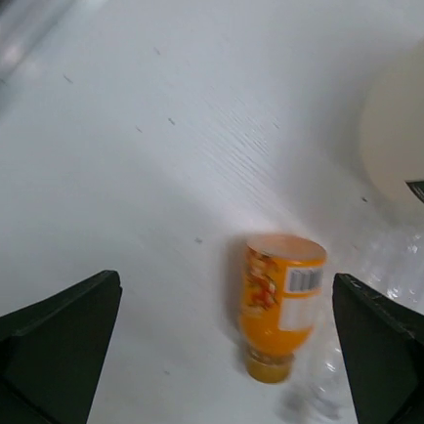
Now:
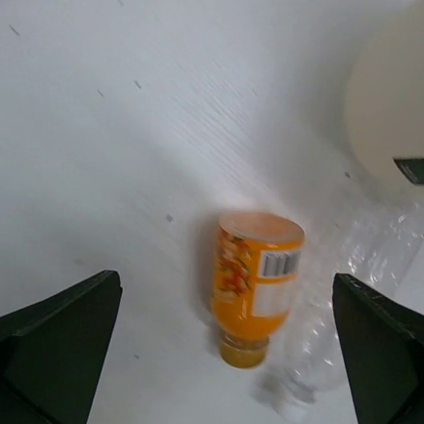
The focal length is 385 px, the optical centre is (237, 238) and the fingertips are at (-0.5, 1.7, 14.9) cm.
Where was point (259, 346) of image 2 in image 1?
[284, 361]
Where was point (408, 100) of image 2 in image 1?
[416, 127]
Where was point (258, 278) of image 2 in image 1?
[284, 293]
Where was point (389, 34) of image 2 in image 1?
[397, 70]
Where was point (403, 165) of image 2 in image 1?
[416, 187]
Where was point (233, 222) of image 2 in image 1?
[260, 243]
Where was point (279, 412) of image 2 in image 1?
out of view
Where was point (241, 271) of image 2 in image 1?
[269, 286]
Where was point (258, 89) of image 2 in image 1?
[279, 122]
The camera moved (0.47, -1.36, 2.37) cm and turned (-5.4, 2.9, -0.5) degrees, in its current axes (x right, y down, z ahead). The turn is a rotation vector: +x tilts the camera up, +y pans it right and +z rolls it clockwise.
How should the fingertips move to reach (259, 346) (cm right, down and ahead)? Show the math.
Same point in image 1: (284, 361)
Lens distortion: small
With the camera's turn undone = (284, 361) rotated by (5.4, -2.9, 0.5) degrees = (263, 322)
Shift in y = 322 − 346 = -24 px
Pixels from centre = 322 − 238 = 84 px
Depth = (focal length × move down − pixels from centre × move ahead) ÷ shift = (385 × (-1.36) − 84 × 2.37) ÷ (-24) = (-523.6 − 199.08) ÷ (-24) = -722.68 ÷ (-24) = 30.1 cm
Right of the camera = (x − centre x) × depth ÷ focal length = (259 − 237) × 30.1 ÷ 385 = 1.7 cm
Down from the camera = (y − centre y) × depth ÷ focal length = (346 − 238) × 30.1 ÷ 385 = 8.4 cm
From the fingertips = (right, down, depth) − fingertips = (1.7, 8.4, 30.1) − (-0.5, 1.7, 14.9) = (2.2, 6.7, 15.2) cm
Between the fingers? no
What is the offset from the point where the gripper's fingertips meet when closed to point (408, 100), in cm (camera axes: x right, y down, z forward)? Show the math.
Same point in image 1: (416, 127)
Lens distortion: small
With the camera's turn undone = (416, 127) rotated by (5.4, -2.9, 0.5) degrees = (399, 91)
Shift in x = 399 − 408 = -9 px, too small to triangulate
Estimated depth ≈ 23.8 cm
Right of the camera = (x − centre x) × depth ÷ focal length = (408 − 237) × 23.8 ÷ 385 = 10.6 cm
Down from the camera = (y − centre y) × depth ÷ focal length = (100 − 238) × 23.8 ÷ 385 = -8.5 cm
From the fingertips = (right, down, depth) − fingertips = (10.6, -8.5, 23.8) − (-0.5, 1.7, 14.9) = (11.1, -10.2, 8.9) cm
Between the fingers? no
